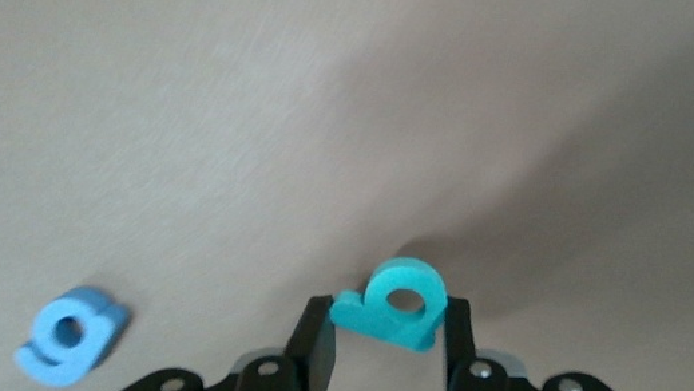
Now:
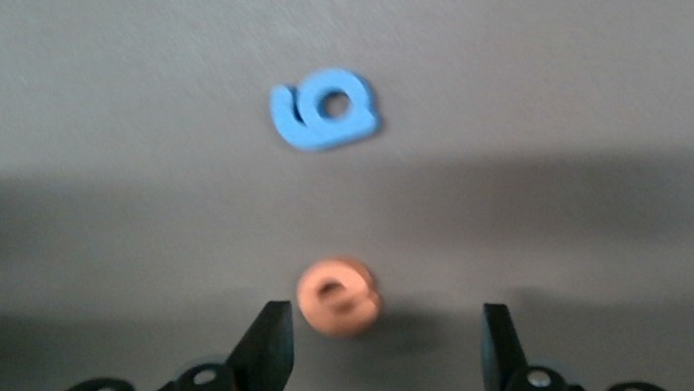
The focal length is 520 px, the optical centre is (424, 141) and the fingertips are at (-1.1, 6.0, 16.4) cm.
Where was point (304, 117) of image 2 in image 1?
[56, 357]
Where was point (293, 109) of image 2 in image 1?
[41, 358]
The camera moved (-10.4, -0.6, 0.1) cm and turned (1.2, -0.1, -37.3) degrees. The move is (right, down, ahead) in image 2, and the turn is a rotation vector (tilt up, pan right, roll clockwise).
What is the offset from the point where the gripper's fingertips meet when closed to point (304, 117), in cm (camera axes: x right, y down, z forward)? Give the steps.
Same point in image 1: (56, 357)
Lens distortion: small
Corrected for the turn = (56, 357) rotated by (-1.2, 0.1, 37.3) degrees = (-3, 100)
Shift in x = -3 - 304 = -307 px
Pixels from centre = -3 - 424 = -427 px
Depth = (focal length · move right - pixels from centre · move ahead) / shift = (520 · (-10.4) - (-427) · 0.1) / (-307) = (-5408 - (-42.7)) / (-307) = -5365.3 / (-307) = 17.5 cm
Right of the camera = (x - centre x) · depth / focal length = (304 - 424) · 17.5 / 520 = -4.0 cm
Down from the camera = (y - centre y) · depth / focal length = (117 - 141) · 17.5 / 520 = -0.8 cm
Offset = (right, down, depth) - fingertips = (-4.0, -0.8, 17.5) - (-1.1, 6.0, 16.4) = (-2.9, -6.8, 1.1) cm
Is that point where the fingertips would close? no
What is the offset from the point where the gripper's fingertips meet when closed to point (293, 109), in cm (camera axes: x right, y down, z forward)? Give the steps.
Same point in image 1: (41, 358)
Lens distortion: small
Corrected for the turn = (41, 358) rotated by (-1.2, 0.1, 37.3) degrees = (-16, 92)
Shift in x = -16 - 293 = -309 px
Pixels from centre = -16 - 424 = -440 px
Depth = (focal length · move right - pixels from centre · move ahead) / shift = (520 · (-10.4) - (-440) · 0.1) / (-309) = (-5408 - (-44)) / (-309) = -5364 / (-309) = 17.4 cm
Right of the camera = (x - centre x) · depth / focal length = (293 - 424) · 17.4 / 520 = -4.4 cm
Down from the camera = (y - centre y) · depth / focal length = (109 - 141) · 17.4 / 520 = -1.1 cm
Offset = (right, down, depth) - fingertips = (-4.4, -1.1, 17.4) - (-1.1, 6.0, 16.4) = (-3.3, -7.1, 1.0) cm
Is that point where the fingertips would close? no
